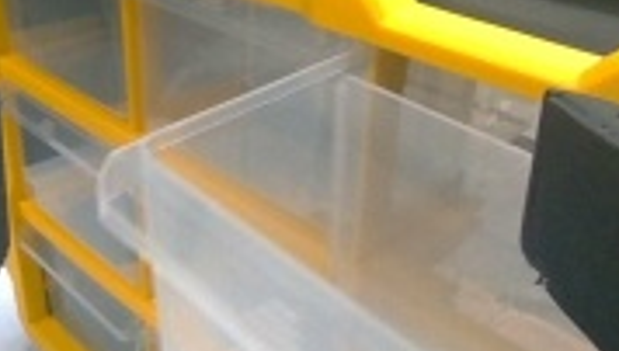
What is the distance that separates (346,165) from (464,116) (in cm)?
3.5

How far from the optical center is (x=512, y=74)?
7.30 inches

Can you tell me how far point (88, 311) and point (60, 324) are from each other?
0.092 metres

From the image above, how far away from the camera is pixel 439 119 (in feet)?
0.628

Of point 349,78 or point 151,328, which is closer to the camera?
point 349,78

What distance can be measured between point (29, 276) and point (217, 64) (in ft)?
0.865

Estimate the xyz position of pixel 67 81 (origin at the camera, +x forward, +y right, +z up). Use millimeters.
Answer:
(356, -118, 46)

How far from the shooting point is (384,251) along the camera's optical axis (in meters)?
0.222

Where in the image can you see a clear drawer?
(366,258)

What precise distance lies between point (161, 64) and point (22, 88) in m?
0.124

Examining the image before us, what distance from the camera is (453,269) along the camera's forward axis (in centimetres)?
20.9

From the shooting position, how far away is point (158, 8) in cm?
28.0

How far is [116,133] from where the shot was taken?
0.332m

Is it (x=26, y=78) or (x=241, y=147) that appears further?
(x=26, y=78)

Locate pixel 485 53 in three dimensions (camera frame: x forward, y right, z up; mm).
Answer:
(189, 42, 30)

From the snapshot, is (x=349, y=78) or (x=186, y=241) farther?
(x=349, y=78)

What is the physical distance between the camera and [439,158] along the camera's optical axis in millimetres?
197

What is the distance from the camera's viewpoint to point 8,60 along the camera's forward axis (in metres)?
0.384
